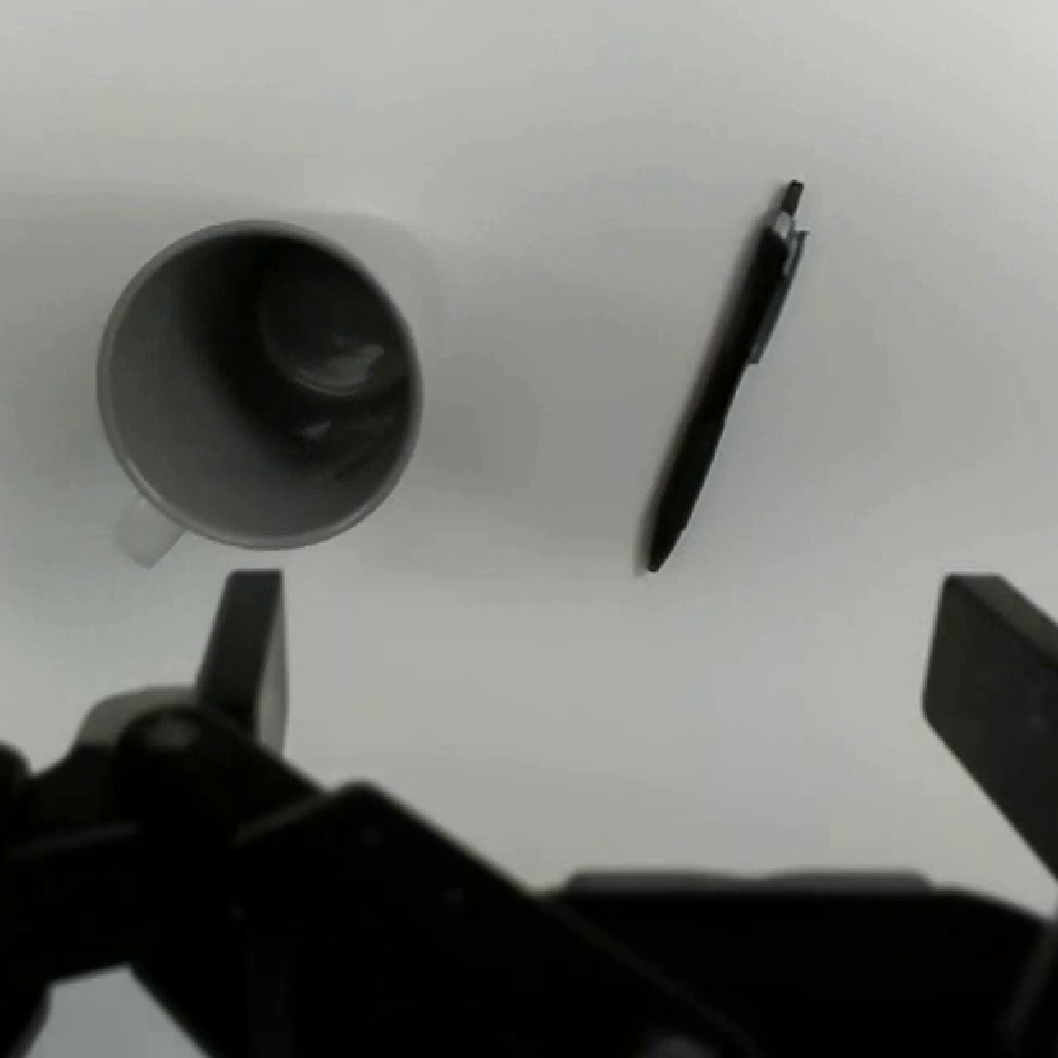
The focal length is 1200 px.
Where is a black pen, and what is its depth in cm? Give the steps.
Pixel: (766, 284)
Opposite edges: (648, 569), (803, 190)
Span in the image = sqrt((803 - 648)^2 + (569 - 190)^2) = 409 px
True span ≈ 14.0 cm
Distance from the camera = focal length * true span / span in the image = 1200 * 14.0 / 409 = 41.1 cm
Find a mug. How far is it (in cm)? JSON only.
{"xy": [263, 383], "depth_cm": 42.0}
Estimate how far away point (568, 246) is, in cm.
40.9
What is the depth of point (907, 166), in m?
0.39
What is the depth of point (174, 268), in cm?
31.0
